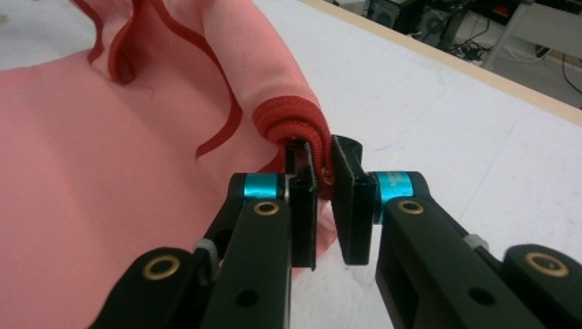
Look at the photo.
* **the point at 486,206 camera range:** 21.8 cm.
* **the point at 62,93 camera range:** 25.7 cm.
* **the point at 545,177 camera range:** 24.3 cm.
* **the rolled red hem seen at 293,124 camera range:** 11.6 cm.
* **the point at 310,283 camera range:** 17.0 cm.
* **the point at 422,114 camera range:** 28.6 cm.
